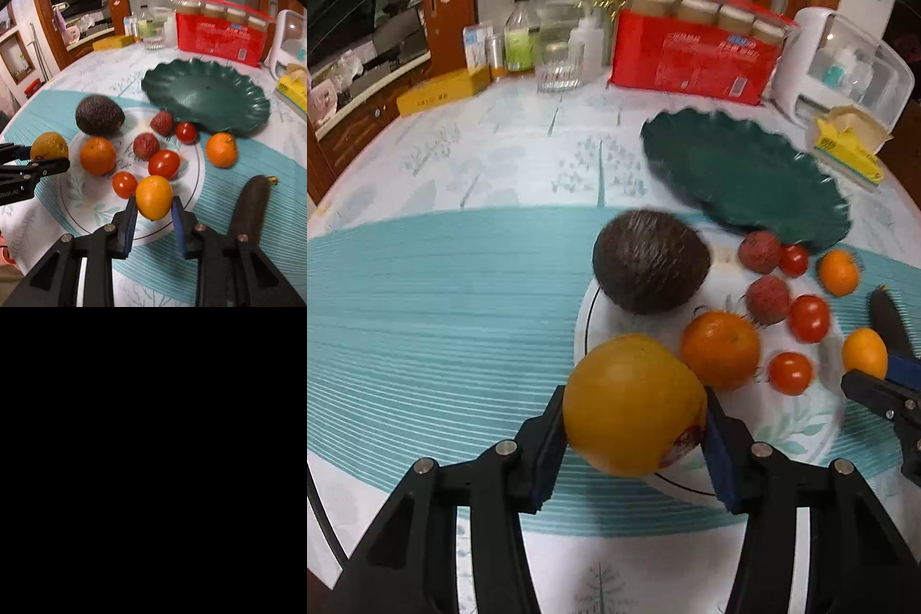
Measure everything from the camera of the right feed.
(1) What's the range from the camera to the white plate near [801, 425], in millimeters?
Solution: roughly 148 mm
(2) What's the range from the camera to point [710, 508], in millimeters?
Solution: roughly 125 mm
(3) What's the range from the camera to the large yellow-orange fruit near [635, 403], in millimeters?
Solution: roughly 83 mm
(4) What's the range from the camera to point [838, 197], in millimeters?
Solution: roughly 243 mm
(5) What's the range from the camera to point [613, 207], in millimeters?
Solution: roughly 229 mm
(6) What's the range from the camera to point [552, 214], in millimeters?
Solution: roughly 222 mm
